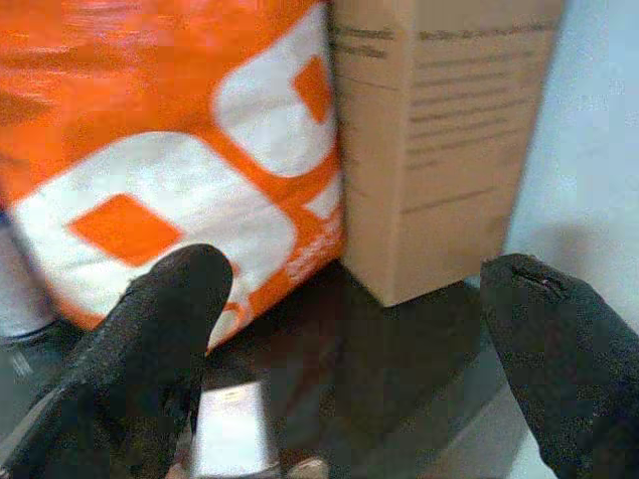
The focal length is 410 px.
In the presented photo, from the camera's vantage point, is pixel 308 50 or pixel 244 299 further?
pixel 244 299

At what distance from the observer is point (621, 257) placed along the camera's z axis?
0.433 metres

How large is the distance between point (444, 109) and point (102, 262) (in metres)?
0.307

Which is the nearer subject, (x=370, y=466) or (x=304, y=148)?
(x=370, y=466)

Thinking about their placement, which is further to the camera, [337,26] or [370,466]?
[337,26]

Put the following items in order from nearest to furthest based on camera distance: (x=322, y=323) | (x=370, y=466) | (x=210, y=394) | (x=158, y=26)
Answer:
(x=158, y=26) < (x=370, y=466) < (x=210, y=394) < (x=322, y=323)

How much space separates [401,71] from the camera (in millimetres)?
333

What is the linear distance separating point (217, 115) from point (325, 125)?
115 mm

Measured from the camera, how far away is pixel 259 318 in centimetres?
45.9

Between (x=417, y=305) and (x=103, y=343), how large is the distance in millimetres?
434

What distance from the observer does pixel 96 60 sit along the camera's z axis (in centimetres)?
26.0

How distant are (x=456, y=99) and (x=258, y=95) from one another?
168 mm

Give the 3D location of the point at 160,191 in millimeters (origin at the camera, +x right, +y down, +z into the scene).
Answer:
(-121, -36, 312)

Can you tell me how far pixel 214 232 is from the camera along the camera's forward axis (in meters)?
0.350

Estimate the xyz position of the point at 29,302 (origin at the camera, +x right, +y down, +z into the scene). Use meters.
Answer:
(-0.304, 0.066, 0.428)

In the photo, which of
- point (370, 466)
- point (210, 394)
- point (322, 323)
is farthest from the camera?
point (322, 323)

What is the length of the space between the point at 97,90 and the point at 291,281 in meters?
0.254

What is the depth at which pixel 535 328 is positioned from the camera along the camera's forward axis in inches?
3.03

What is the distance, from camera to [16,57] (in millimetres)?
251

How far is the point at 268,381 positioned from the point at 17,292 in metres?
0.273

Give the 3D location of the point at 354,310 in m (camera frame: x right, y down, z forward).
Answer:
(0.040, 0.081, 0.465)

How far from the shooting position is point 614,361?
0.061m

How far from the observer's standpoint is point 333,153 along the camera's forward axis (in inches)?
16.48
